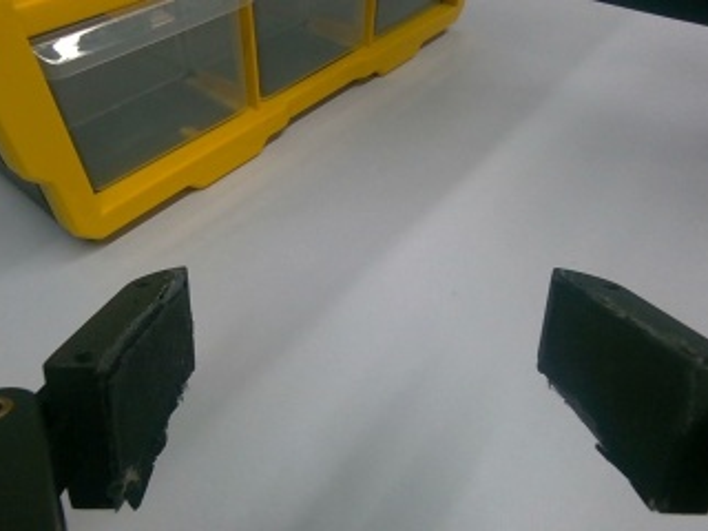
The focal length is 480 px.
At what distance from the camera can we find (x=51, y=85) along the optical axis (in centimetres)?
19.2

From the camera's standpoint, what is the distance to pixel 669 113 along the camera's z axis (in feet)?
1.26

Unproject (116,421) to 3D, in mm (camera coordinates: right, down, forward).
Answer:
(-34, 22, 67)

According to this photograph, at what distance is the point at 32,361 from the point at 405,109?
0.29 meters

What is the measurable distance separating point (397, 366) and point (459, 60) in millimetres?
307

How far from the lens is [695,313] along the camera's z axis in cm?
25.6

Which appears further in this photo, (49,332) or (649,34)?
(649,34)

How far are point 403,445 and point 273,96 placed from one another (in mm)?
228

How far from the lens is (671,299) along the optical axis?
261 millimetres

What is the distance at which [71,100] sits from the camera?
7.99 inches

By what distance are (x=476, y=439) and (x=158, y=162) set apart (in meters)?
0.21

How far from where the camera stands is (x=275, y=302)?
0.24 meters

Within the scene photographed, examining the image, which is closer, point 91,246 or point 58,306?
point 58,306

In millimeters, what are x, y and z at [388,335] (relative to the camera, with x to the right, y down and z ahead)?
(16, 34, 232)

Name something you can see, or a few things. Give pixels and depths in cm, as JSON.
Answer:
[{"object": "organizer", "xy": [78, 167], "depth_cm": 21.6}]

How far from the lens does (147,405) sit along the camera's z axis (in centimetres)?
7.6

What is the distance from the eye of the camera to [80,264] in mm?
245

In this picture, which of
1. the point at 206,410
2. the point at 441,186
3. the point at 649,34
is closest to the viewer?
the point at 206,410
